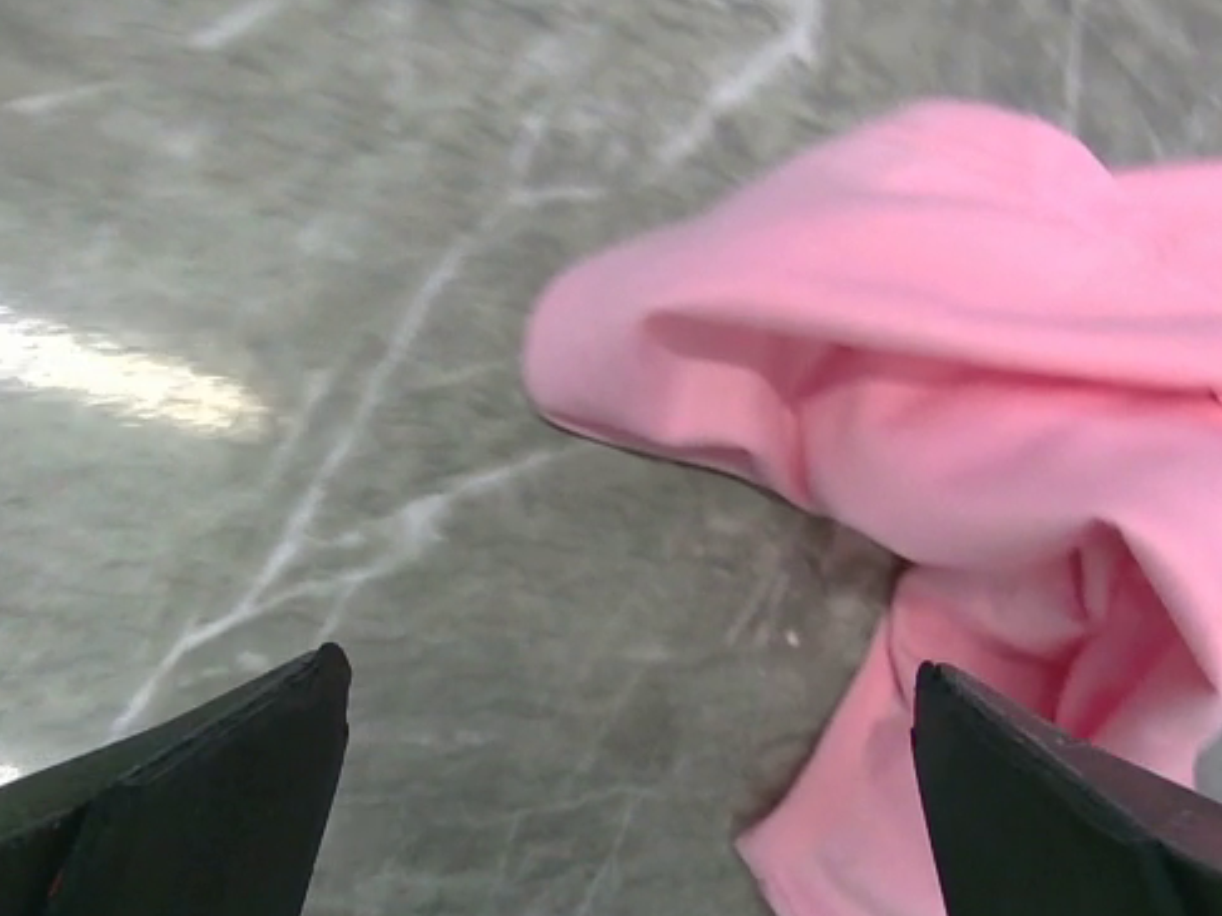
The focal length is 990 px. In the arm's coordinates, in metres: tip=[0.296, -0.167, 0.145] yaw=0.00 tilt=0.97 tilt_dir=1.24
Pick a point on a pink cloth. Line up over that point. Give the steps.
Pink cloth: at (1112, 400)
Where the gripper would land: (439, 632)
Offset right in the image ≈ 0.144 m
Offset up in the image ≈ 0.061 m
Image right, in the arm's axes = (cos(yaw), sin(yaw)) = (cos(0.00), sin(0.00)) = (1.000, 0.000)
Image up, in the arm's axes = (-sin(yaw), cos(yaw)) = (0.000, 1.000)
Move = offset right × image right + offset up × image up = 0.144 × (1.000, 0.000) + 0.061 × (0.000, 1.000) = (0.144, 0.061) m
Target = tip + move = (0.296, -0.167) + (0.144, 0.061) = (0.440, -0.106) m
Distance to move = √(0.144² + 0.061²) = 0.156 m
Lined up to begin with (within 0.02 m)? 0.156 ≥ 0.02, so no
